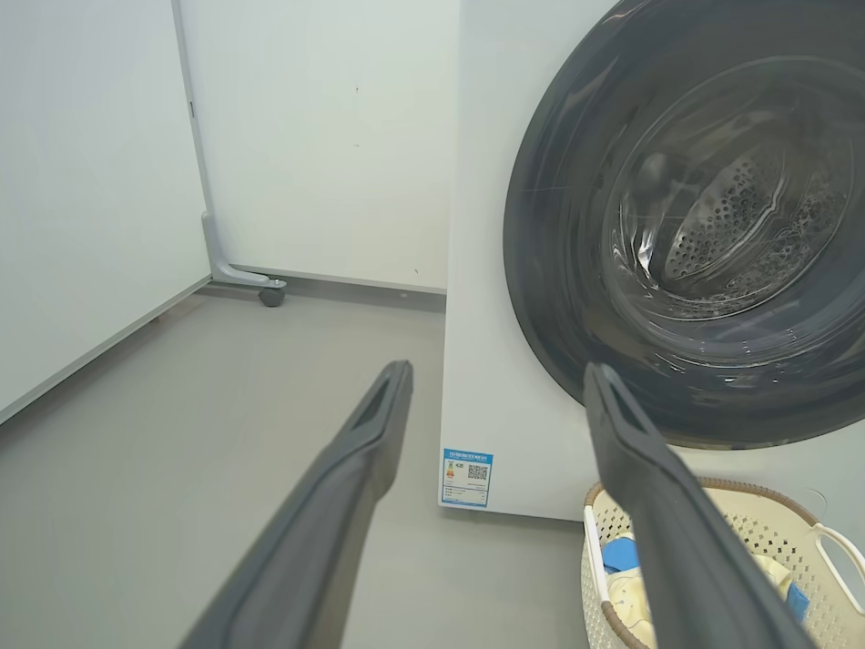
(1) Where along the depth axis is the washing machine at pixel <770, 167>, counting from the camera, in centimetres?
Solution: 43.5
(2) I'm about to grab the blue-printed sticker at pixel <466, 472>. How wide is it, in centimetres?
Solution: 6.3
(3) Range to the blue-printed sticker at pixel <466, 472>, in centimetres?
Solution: 57.8
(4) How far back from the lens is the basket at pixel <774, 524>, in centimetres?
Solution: 54.3
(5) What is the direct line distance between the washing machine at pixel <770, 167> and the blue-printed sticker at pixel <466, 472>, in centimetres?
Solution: 48.6
